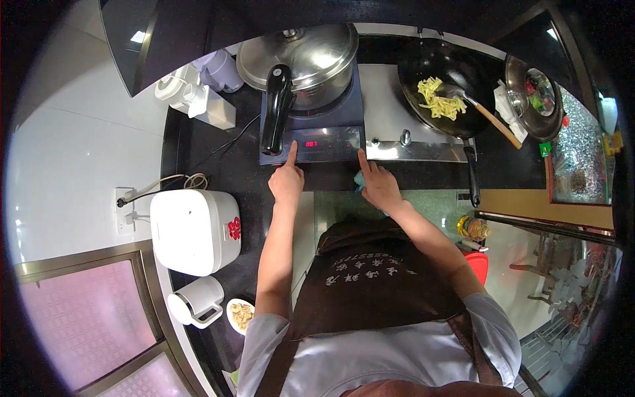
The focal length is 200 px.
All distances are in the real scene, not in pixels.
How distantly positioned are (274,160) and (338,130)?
7.81 inches

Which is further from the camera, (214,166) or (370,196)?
(214,166)

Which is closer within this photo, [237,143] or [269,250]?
[269,250]

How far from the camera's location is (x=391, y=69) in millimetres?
651

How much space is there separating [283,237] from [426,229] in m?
0.311

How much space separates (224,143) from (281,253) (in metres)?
0.566

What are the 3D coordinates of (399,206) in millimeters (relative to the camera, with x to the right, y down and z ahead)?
(181, 20, 427)

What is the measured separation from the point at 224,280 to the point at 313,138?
0.671m

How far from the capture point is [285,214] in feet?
1.444

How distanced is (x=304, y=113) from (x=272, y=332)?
53.7 centimetres

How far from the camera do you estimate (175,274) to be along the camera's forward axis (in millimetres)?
696

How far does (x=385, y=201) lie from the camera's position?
0.441 meters

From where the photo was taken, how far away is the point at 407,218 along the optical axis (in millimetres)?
415

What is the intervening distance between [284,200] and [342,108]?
0.992ft

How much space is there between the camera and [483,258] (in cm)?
99.1

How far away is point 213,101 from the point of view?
61.7cm

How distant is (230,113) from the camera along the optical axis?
691 mm

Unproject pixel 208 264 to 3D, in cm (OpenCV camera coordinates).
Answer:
(-31.9, 19.7, 51.2)

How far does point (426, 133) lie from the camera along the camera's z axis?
0.623 meters

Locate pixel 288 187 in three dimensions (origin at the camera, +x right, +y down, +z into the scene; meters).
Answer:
(-0.065, -0.022, 0.458)
